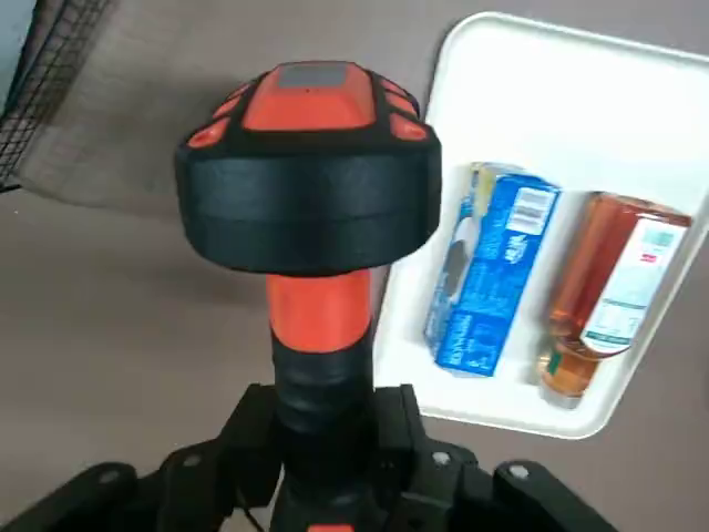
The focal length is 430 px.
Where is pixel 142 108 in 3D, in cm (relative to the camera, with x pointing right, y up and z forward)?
(-18.4, 13.9, 36.2)

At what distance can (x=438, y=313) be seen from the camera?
394 mm

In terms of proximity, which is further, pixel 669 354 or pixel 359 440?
pixel 669 354

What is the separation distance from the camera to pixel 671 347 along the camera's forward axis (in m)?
0.433

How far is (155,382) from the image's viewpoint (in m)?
0.473

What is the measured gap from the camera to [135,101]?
14.19 inches

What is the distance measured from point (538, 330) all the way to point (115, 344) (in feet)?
1.450

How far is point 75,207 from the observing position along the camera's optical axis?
1.307ft

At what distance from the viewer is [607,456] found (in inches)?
19.29

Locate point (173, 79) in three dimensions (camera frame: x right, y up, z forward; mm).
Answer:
(-153, 159, 353)

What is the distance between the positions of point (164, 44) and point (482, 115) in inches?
10.44

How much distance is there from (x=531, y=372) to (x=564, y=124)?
0.248 meters

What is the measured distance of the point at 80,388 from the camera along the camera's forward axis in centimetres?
48.0

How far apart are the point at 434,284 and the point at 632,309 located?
166mm

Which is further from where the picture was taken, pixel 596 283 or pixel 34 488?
pixel 34 488

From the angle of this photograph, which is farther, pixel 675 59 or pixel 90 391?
pixel 90 391

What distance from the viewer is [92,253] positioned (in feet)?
1.364
